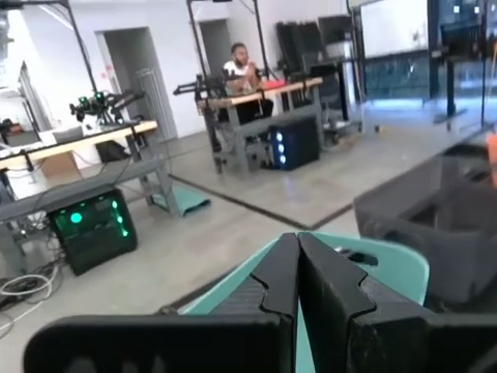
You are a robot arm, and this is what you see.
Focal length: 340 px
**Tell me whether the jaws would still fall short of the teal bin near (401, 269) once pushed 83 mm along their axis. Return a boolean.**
true

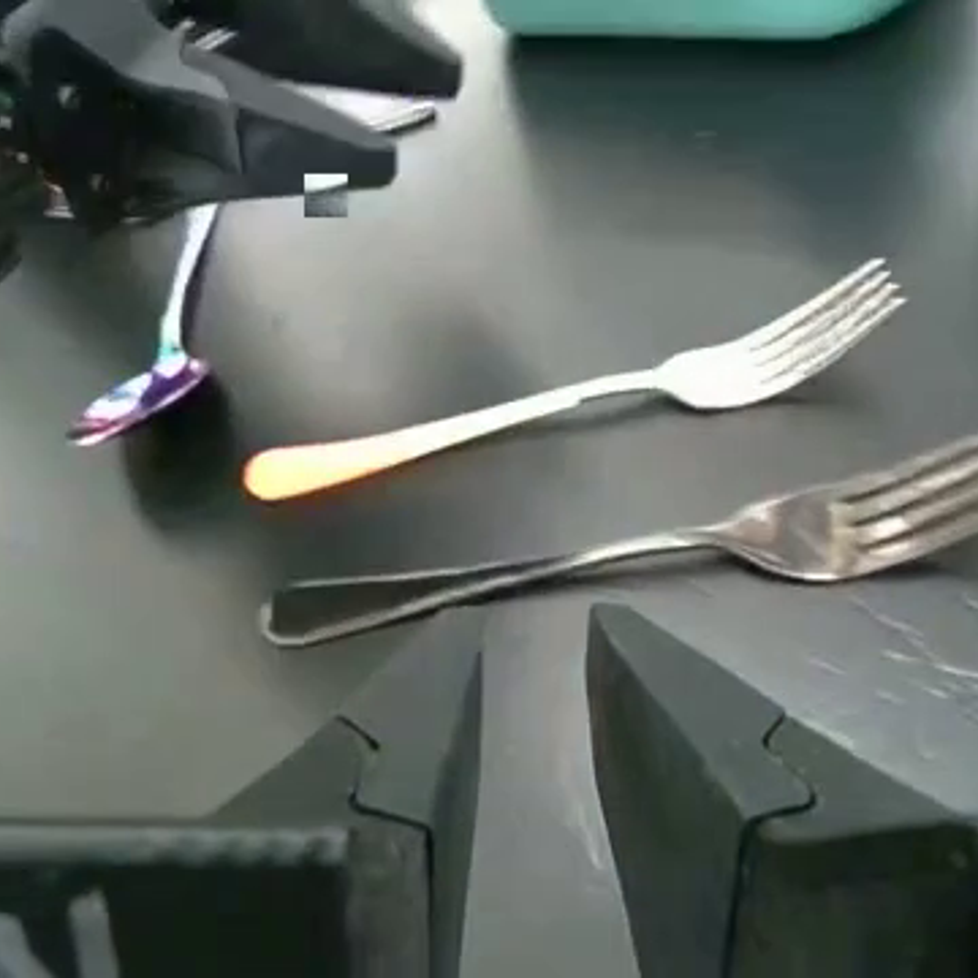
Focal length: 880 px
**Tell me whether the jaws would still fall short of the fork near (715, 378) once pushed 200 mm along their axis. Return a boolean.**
false

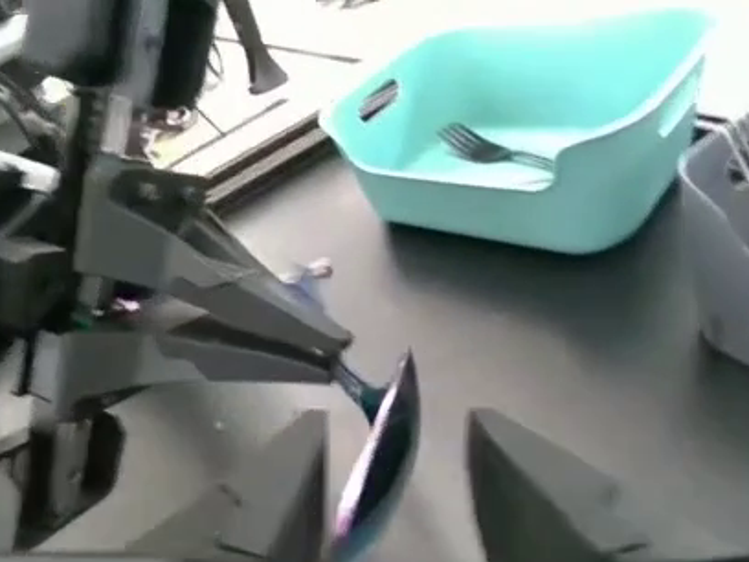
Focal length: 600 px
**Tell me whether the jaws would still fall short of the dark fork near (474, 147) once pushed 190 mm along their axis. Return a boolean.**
true

